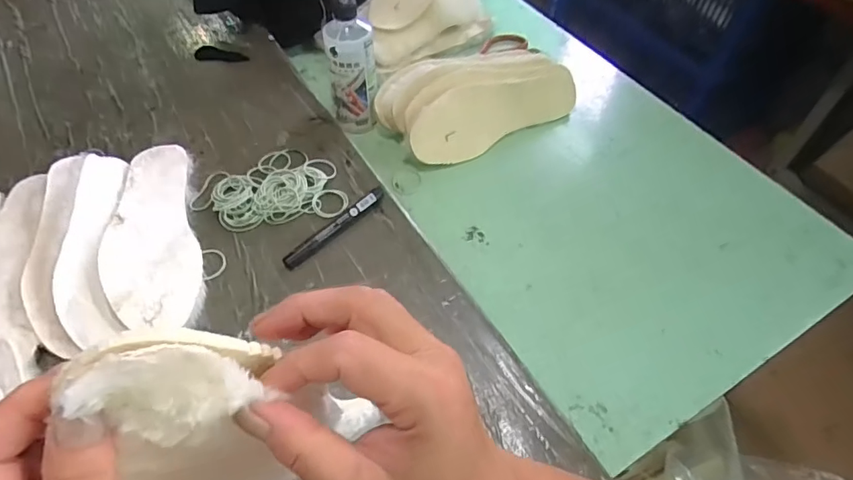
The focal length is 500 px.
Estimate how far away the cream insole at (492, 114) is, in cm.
73.1
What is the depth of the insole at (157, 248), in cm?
57.7
